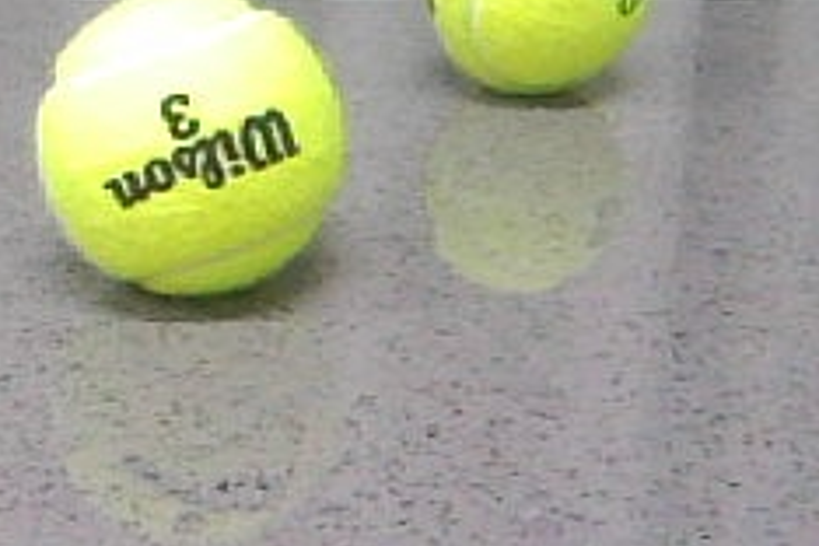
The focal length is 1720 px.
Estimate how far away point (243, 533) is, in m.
0.291
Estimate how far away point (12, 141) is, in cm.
48.3
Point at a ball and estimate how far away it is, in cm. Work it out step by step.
Position in the image: (190, 113)
Edges: (55, 79), (327, 206)
Apparent size = sqrt((327 - 55)^2 + (206 - 79)^2) = 300 px
True size ≈ 6.3 cm
Distance from the camera = focal length * true size / apparent size = 1720 * 6.3 / 300 = 36.1 cm
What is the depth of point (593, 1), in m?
0.485
